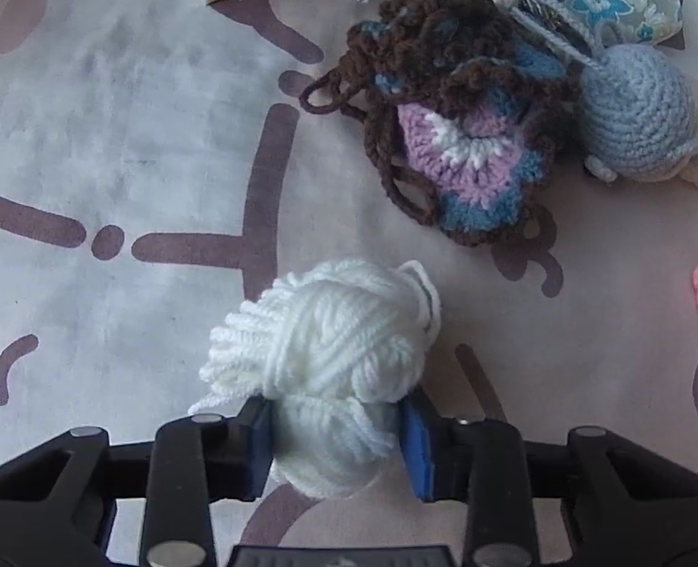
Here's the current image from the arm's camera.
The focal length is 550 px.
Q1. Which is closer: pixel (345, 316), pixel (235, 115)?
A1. pixel (345, 316)

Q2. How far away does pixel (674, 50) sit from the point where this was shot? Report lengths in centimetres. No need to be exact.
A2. 24

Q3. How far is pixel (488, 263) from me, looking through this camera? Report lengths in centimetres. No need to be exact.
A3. 19

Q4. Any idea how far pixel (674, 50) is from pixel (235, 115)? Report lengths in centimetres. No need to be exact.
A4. 23

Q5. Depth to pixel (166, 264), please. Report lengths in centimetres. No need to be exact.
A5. 18

